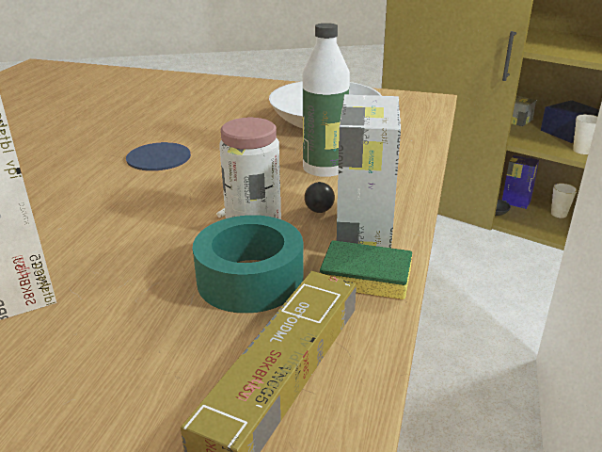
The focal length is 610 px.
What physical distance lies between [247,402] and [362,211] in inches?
10.81

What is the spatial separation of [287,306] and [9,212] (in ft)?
0.885

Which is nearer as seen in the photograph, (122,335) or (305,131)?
(122,335)

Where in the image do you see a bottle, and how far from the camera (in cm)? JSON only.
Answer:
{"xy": [324, 103], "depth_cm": 82.4}

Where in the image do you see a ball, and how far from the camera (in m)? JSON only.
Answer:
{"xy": [319, 197], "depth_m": 0.764}

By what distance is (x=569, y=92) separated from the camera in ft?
6.381

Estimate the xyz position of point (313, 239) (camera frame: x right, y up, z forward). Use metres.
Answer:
(0.016, -0.016, 0.735)

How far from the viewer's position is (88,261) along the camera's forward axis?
2.296ft

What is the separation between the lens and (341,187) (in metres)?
0.658

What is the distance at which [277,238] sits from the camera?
66.8 centimetres

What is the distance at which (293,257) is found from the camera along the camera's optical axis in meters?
0.616

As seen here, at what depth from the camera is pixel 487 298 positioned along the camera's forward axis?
5.467 ft

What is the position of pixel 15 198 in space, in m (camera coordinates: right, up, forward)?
(-0.261, 0.025, 0.566)

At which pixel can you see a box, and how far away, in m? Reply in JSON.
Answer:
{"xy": [271, 369], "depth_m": 0.498}

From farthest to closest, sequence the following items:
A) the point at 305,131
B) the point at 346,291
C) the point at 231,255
the point at 305,131, the point at 231,255, the point at 346,291

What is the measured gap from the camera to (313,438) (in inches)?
18.98

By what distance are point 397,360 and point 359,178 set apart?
0.199 metres

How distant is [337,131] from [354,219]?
0.698 feet

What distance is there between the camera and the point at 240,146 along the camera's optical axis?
67.6cm

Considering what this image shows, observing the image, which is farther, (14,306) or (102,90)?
(102,90)
